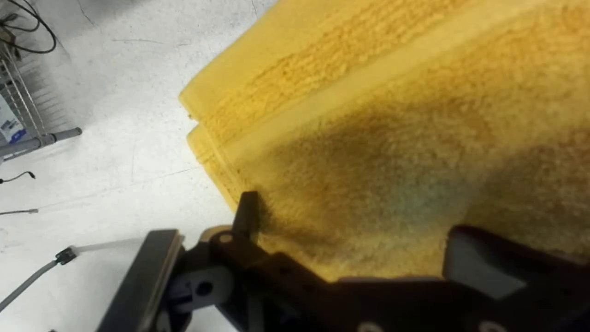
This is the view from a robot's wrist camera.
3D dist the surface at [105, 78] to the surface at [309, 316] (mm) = 1123
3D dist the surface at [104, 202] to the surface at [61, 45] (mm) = 504
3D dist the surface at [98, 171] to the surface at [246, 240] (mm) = 1180
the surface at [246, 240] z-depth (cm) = 11.4
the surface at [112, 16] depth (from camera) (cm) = 93.7
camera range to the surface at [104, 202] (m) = 1.147
